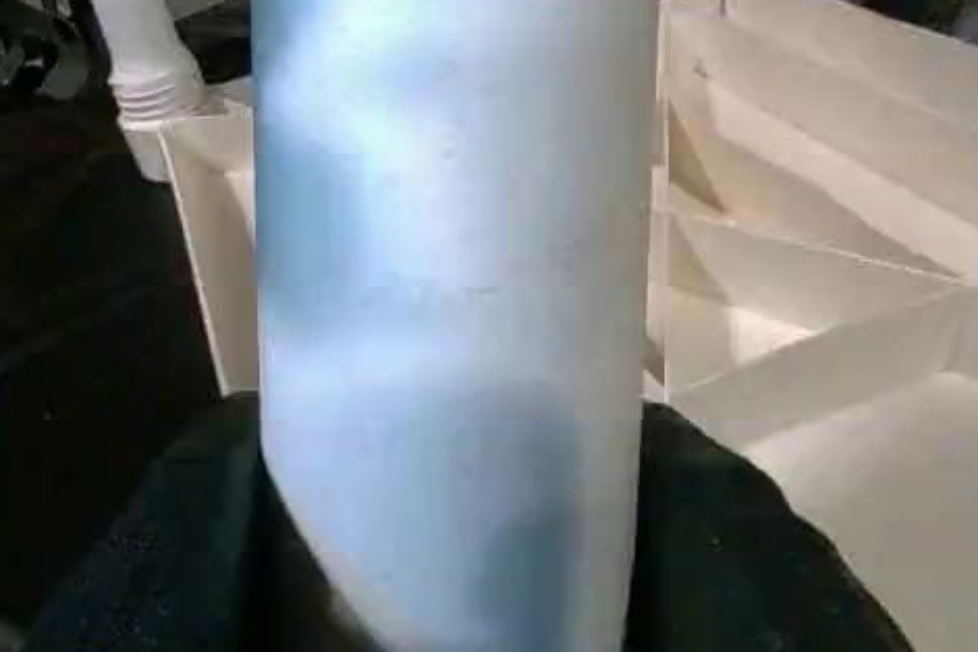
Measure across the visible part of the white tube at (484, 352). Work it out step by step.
Actual span: about 3.6 cm
Edges: (264, 352), (640, 352)
Apparent span = 640 - 264 = 376 px
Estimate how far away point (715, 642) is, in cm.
7.0
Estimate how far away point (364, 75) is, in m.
0.070
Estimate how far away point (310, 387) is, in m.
0.077
